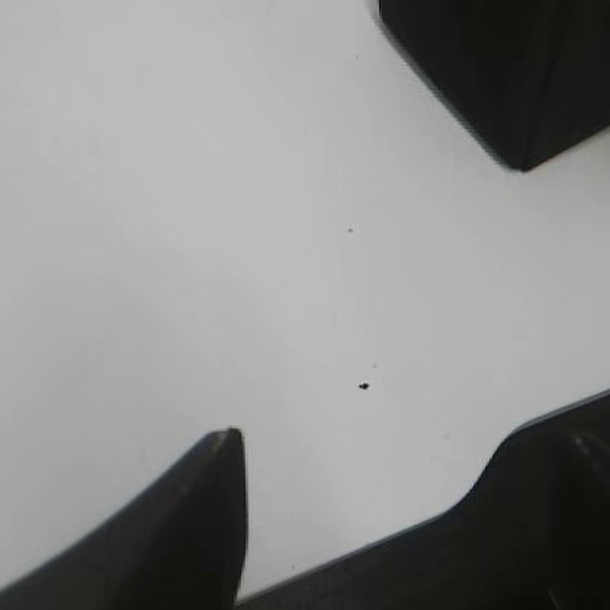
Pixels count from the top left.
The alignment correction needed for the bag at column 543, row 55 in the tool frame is 76 mm to the right and 54 mm up.
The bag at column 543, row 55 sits 361 mm from the camera.
